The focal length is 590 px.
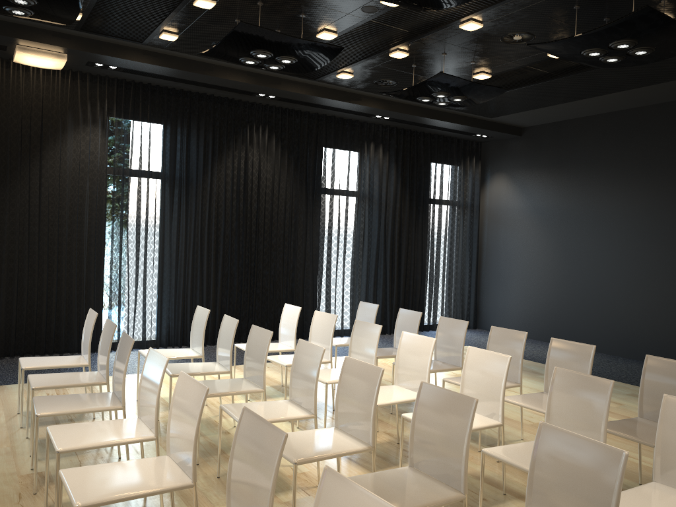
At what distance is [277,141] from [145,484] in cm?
666

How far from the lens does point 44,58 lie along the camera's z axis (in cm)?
646

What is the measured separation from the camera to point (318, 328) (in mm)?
5479

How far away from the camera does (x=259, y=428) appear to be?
2.17 m

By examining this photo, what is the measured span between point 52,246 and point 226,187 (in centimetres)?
239

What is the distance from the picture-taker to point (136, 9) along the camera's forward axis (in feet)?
18.5

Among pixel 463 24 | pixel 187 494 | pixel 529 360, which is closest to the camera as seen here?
pixel 187 494

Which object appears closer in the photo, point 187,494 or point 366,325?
point 187,494

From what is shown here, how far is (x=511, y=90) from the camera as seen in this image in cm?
789

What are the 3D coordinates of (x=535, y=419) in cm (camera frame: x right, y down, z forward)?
(179, 150, 530)

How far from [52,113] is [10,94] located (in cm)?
47

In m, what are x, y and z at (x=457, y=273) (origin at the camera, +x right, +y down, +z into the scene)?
(2.15, 0.36, 10.56)

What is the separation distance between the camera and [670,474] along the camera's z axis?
2.72m

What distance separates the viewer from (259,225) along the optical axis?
8517mm

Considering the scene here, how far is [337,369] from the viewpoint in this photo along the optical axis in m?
4.90

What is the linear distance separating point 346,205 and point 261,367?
17.3ft

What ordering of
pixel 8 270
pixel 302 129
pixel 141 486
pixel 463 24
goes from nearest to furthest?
1. pixel 141 486
2. pixel 463 24
3. pixel 8 270
4. pixel 302 129

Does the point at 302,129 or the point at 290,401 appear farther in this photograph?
the point at 302,129

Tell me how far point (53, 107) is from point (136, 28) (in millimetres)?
1690

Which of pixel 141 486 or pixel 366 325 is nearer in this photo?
pixel 141 486

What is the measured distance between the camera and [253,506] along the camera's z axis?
2.10 metres

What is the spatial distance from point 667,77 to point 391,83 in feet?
11.0

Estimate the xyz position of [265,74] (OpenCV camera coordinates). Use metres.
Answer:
(-0.95, -2.33, 7.61)
